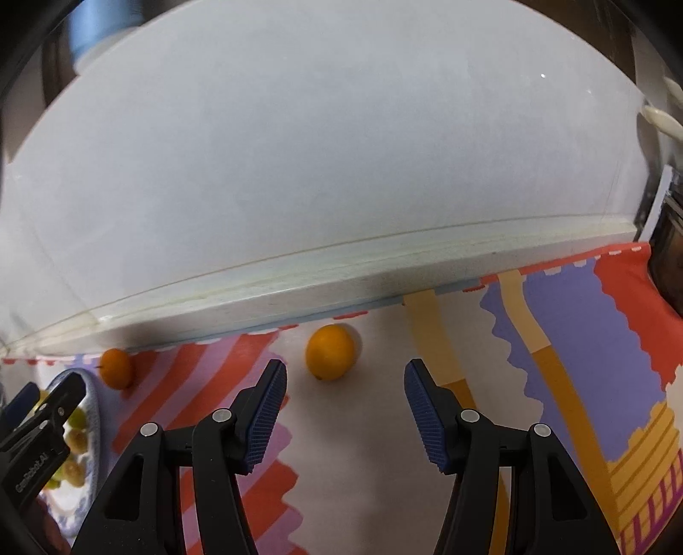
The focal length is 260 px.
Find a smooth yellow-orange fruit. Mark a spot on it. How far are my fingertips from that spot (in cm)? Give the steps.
Where the fingertips would meet: at (347, 366), depth: about 12.9 cm
Smooth yellow-orange fruit: at (331, 349), depth: about 16.5 cm
Ahead = object depth - fingertip depth = 16.5 - 12.9 = 3.6 cm
Right of the fingertips: about -1.0 cm
Down from the fingertips: about -0.1 cm
Distance = sqrt(ahead^2 + right^2 + down^2) = sqrt(3.6^2 + (-1.0)^2 + (-0.1)^2) = 3.7 cm
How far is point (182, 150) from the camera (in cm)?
11.4
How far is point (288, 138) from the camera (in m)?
0.124
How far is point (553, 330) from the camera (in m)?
0.172
